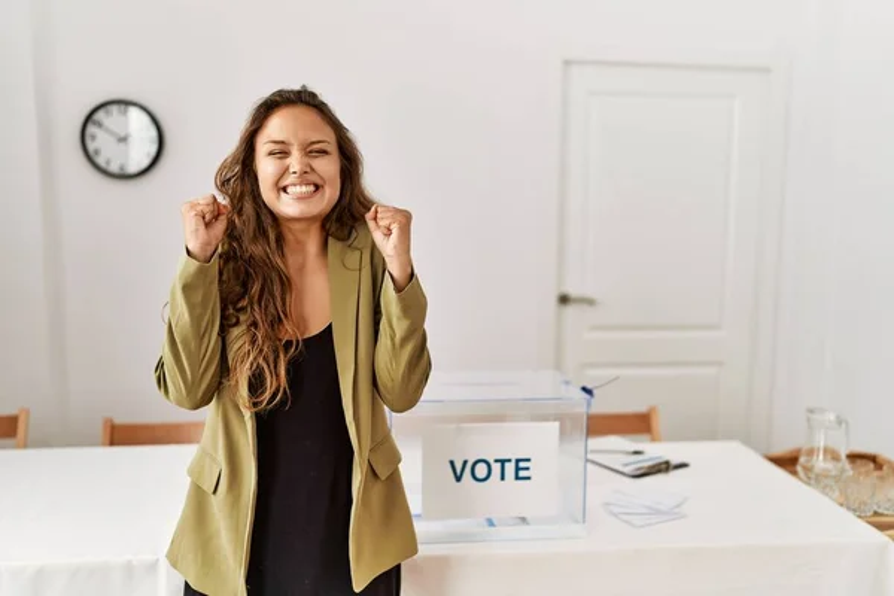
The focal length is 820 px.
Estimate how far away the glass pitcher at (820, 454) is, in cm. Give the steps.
Edges: (834, 411), (819, 491)
Physical size: about 19.1 cm
Size in the image = sqrt((834 - 819)^2 + (491 - 411)^2) = 81 px
Distance = focal length * physical size / size in the image = 820 * 19.1 / 81 = 193.4 cm
